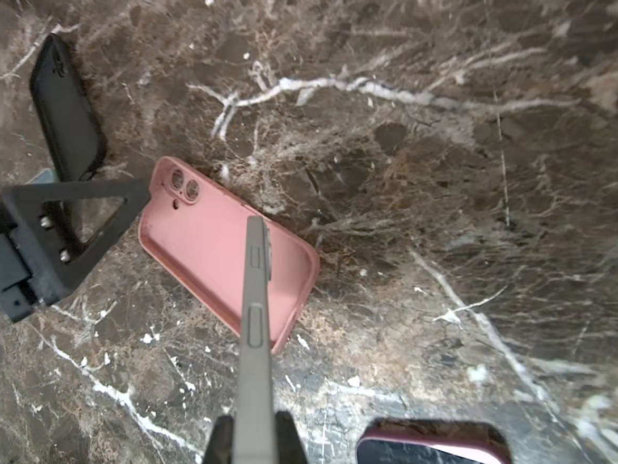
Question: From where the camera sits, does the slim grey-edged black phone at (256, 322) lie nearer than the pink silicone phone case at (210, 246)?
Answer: Yes.

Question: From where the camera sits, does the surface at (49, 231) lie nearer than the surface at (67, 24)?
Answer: Yes.

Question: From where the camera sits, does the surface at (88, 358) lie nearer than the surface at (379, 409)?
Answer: No.

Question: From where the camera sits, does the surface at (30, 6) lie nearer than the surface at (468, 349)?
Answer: No.

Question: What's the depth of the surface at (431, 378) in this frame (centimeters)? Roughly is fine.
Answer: I'd estimate 19 centimeters.

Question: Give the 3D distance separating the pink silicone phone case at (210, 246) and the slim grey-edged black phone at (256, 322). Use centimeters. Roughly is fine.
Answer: Looks like 16 centimeters.

